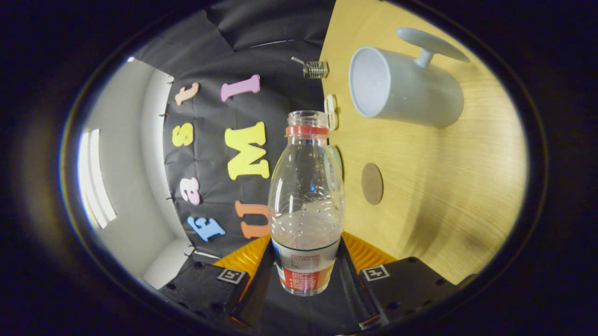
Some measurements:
How far does pixel (400, 160) lie from the point of view of this shot? Answer: Its depth is about 0.254 m.
What's the camera's distance to pixel (240, 115)? Answer: Roughly 0.784 m from the viewpoint.
What distance is there between pixel (400, 160) and pixel (240, 115)? Answer: ~0.850 m
Note to self: check how much farther pixel (195, 187) is from the camera than pixel (301, 149). Answer: My estimate is 0.803 m.
